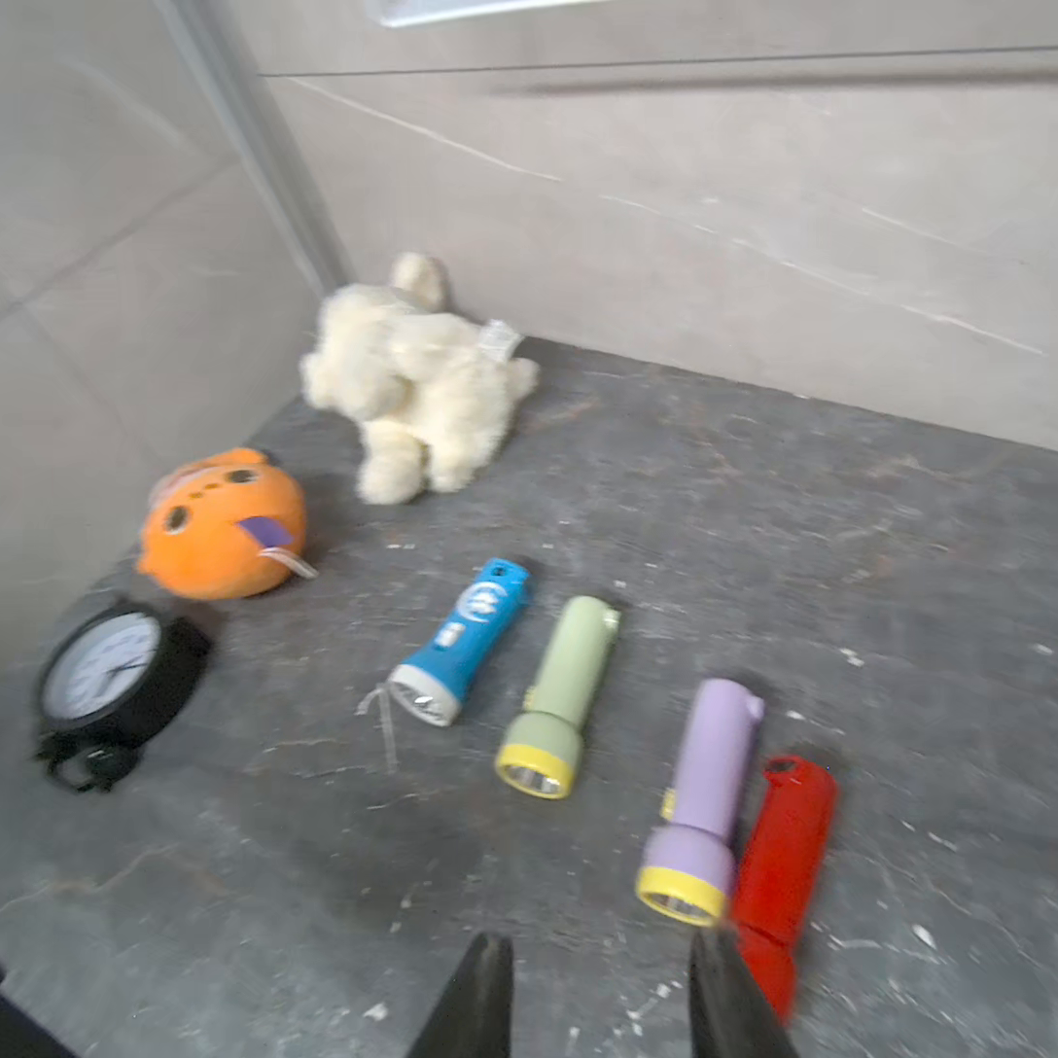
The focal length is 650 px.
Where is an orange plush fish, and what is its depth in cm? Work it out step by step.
Position in the image: (227, 524)
Edges: (141, 541), (304, 511)
Size in the image = √((304 − 141)² + (541 − 511)²) = 166 px
True size ≈ 12.1 cm
Distance from the camera = focal length × true size ÷ size in the image = 650 × 12.1 ÷ 166 = 47.4 cm
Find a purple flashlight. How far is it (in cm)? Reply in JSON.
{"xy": [687, 877], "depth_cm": 31.8}
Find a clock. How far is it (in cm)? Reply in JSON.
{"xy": [123, 670], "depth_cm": 50.2}
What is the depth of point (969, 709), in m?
0.38
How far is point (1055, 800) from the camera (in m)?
0.34
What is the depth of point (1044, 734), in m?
0.36
